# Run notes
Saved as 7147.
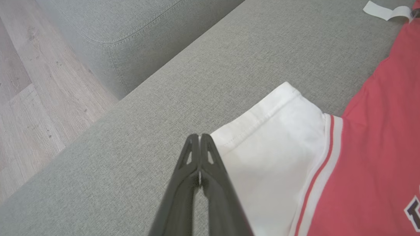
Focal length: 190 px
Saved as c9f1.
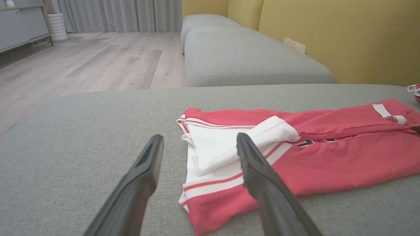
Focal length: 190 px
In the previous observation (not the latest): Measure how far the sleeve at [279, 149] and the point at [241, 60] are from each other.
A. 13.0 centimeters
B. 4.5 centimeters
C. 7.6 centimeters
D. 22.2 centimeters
A.

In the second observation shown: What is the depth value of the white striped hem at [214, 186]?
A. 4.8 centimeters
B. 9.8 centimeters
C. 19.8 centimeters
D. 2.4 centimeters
C.

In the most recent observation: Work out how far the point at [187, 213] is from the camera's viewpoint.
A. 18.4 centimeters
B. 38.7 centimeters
A.

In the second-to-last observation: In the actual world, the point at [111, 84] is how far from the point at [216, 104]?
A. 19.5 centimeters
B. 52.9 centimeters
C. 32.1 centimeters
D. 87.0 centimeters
C.

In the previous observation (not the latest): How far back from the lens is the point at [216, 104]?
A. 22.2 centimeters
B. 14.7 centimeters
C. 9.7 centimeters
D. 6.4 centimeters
A.

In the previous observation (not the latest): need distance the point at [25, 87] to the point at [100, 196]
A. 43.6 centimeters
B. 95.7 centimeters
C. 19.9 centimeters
B.

